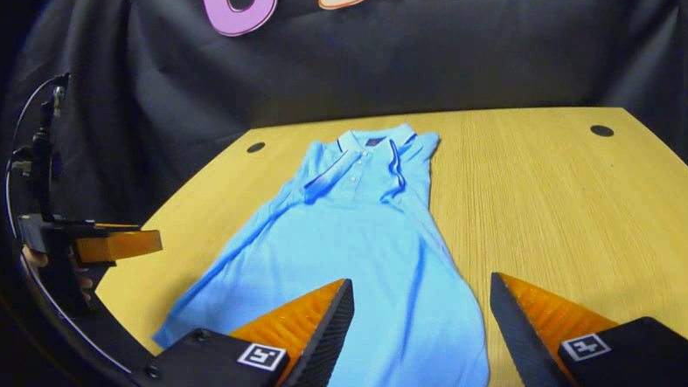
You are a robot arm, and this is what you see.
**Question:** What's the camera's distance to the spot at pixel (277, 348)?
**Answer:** 8.4 cm

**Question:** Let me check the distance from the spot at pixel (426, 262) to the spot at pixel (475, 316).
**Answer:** 9.6 cm

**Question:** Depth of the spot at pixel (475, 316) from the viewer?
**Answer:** 22.9 cm

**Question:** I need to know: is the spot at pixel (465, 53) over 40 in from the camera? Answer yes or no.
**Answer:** no

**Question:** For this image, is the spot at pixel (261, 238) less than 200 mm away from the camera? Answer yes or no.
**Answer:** no

